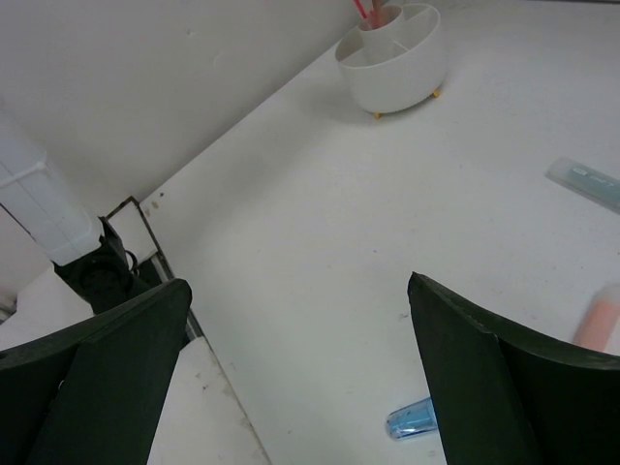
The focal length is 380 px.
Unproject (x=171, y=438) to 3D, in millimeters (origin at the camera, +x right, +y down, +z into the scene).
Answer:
(-146, 212, 395)

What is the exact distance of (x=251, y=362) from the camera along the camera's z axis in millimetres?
415

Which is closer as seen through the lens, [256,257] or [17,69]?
[256,257]

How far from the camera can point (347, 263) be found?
0.44 meters

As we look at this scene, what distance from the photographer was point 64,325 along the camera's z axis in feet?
1.94

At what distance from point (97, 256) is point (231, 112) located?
44.6cm

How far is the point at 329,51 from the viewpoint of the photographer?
77.7cm

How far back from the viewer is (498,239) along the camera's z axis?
0.38 metres

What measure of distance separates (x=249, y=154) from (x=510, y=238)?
44.8 cm

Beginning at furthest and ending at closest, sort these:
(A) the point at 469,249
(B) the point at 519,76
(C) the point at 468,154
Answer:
(B) the point at 519,76 > (C) the point at 468,154 > (A) the point at 469,249

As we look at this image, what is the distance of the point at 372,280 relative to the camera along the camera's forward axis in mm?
413

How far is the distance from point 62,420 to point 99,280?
0.41 meters

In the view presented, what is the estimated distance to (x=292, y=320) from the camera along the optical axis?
1.398 feet

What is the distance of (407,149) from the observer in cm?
51.1

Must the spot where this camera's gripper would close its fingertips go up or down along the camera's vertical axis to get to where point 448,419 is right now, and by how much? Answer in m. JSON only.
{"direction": "down", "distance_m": 0.033}

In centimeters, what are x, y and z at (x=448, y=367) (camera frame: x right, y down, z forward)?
(3.8, 3.7, 10.7)

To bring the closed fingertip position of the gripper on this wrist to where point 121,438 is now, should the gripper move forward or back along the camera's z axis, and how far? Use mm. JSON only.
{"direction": "back", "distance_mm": 52}

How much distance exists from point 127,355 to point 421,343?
0.09 meters

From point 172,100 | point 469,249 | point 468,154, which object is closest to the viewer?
point 469,249

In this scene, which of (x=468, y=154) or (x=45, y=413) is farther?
(x=468, y=154)

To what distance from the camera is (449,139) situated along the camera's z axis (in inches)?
19.29

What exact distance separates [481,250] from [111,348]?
0.36 meters

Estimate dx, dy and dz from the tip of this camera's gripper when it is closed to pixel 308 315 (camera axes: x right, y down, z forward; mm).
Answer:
(2, 69, 271)

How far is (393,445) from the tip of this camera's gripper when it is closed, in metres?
0.23

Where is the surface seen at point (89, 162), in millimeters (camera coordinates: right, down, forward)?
(-394, -129, 672)

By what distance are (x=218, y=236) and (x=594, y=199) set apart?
0.46 m

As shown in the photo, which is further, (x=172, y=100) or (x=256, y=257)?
(x=172, y=100)
